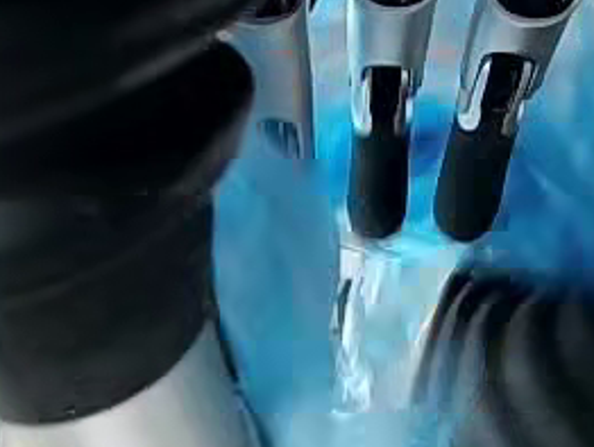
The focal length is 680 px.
Q1. Depth of the spot at <196, 280> from the viewer?
(a) 1.9 in
(b) 3.9 in
A1. (b) 3.9 in

Q2. camera to the spot at <218, 425> distance pls
(a) 5.5 in
(b) 1.3 in
(c) 11.3 in
(d) 2.6 in
A2. (a) 5.5 in

Q3. If I'm looking through this camera, how far away is the spot at <268, 146>?
(a) 4.6 in
(b) 8.7 in
(c) 2.4 in
A3. (a) 4.6 in

Q4. Find the real distance, not the image one, between the spot at <236, 323> and the spot at <196, 280>.
(a) 1.2 in
(b) 0.7 in
(c) 2.1 in
A4. (a) 1.2 in

Q5. What's the depth of the spot at <236, 323> in this frame?
(a) 2.3 in
(b) 5.0 in
A5. (b) 5.0 in

Q6. Say which is nearer to the lens: the spot at <80, 275> or the spot at <223, 361>.
(a) the spot at <223, 361>
(b) the spot at <80, 275>
A6. (b) the spot at <80, 275>

Q7. Report the depth value at the spot at <130, 194>.
(a) 2.8 in
(b) 4.1 in
A7. (a) 2.8 in

